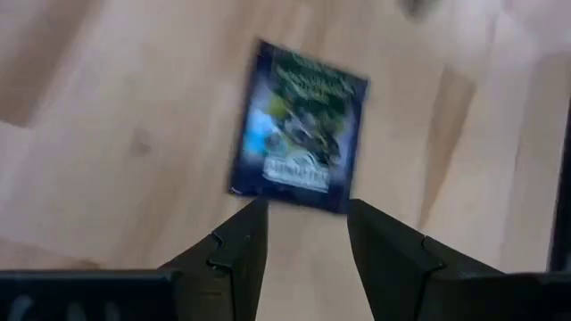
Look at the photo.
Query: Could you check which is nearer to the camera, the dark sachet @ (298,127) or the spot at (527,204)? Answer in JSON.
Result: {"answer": "dark sachet @ (298,127)"}
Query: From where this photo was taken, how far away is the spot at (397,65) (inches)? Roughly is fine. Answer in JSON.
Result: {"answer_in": 7}
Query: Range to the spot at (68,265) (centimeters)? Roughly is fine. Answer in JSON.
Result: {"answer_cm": 11}
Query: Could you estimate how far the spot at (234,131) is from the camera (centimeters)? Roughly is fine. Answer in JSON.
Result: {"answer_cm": 14}
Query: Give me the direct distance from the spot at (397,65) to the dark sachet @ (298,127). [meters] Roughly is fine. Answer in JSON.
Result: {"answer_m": 0.08}
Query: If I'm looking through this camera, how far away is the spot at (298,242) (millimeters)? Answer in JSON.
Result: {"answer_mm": 148}
